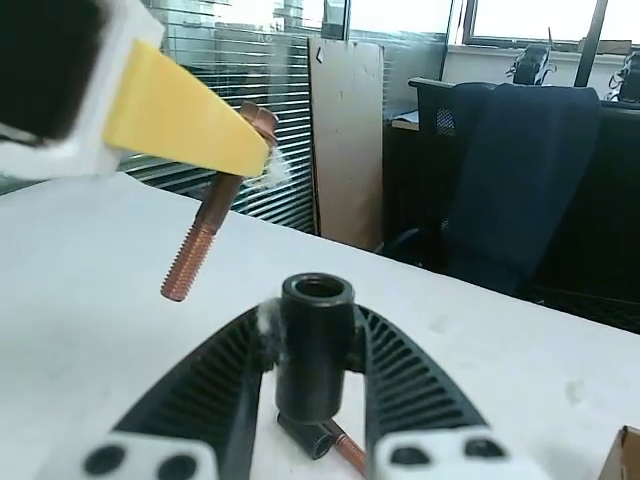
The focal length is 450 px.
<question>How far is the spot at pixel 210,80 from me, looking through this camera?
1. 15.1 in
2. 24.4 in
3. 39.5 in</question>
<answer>3.</answer>
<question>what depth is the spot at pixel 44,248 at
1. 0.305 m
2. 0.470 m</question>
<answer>2.</answer>
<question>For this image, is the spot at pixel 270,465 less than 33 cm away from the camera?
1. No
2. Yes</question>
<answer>2.</answer>
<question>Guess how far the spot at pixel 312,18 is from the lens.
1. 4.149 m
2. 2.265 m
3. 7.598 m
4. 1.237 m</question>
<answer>4.</answer>
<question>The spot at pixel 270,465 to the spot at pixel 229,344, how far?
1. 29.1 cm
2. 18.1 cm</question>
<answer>2.</answer>
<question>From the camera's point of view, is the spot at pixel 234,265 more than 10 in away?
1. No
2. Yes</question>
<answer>2.</answer>
